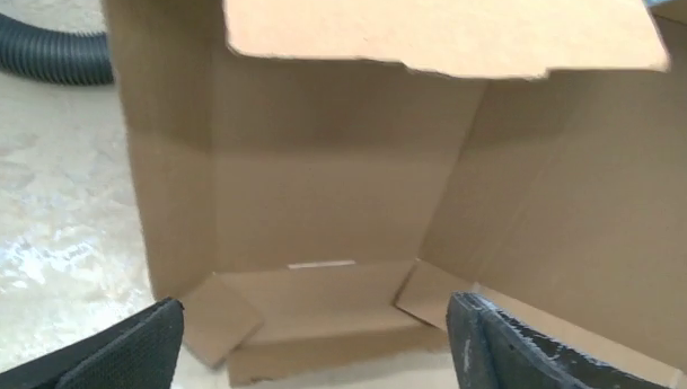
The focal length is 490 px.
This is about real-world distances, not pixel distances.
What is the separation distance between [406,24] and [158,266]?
234 millimetres

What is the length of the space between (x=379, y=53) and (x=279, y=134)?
154 millimetres

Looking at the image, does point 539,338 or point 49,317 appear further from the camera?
point 49,317

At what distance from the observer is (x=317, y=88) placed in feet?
0.971

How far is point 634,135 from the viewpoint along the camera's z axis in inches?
11.54

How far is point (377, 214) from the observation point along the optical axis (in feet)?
1.286

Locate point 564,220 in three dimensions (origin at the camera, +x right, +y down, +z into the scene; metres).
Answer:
(0.161, 0.019, 0.350)

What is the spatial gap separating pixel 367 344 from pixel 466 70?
26.0 centimetres

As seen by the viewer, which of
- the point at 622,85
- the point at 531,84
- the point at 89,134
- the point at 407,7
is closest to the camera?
the point at 407,7

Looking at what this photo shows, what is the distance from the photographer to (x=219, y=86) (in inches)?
11.01

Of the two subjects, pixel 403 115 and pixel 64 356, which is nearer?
pixel 64 356

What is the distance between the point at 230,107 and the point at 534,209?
22.6 cm

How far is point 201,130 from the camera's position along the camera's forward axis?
29.0cm

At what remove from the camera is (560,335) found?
15.97 inches

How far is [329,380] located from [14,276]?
0.813 ft

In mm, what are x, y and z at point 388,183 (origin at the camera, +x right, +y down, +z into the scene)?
(34, -8, 367)

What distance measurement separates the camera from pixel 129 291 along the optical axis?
0.369m

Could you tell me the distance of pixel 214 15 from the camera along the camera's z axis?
9.91 inches

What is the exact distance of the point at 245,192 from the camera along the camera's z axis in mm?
342

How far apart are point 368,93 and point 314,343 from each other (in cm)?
19.8

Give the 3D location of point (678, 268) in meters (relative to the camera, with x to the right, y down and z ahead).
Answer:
(0.237, 0.053, 0.335)

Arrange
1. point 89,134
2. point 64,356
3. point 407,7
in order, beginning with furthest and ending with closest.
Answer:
point 89,134 → point 407,7 → point 64,356

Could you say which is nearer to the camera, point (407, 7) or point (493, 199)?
point (407, 7)
